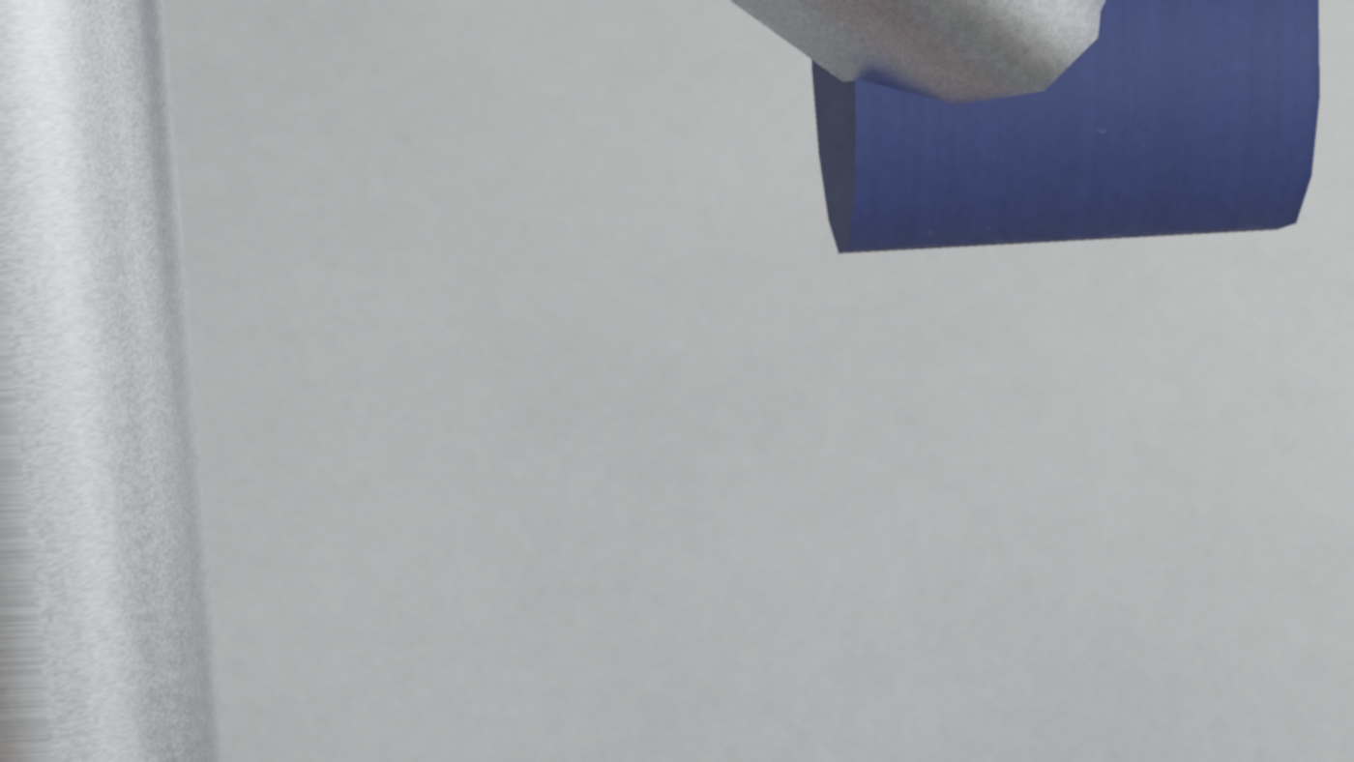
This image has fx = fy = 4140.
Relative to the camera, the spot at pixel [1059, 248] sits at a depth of 86.4 centimetres.
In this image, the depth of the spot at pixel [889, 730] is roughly 78.2 centimetres.
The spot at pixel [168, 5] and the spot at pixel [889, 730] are 24.8 centimetres apart.
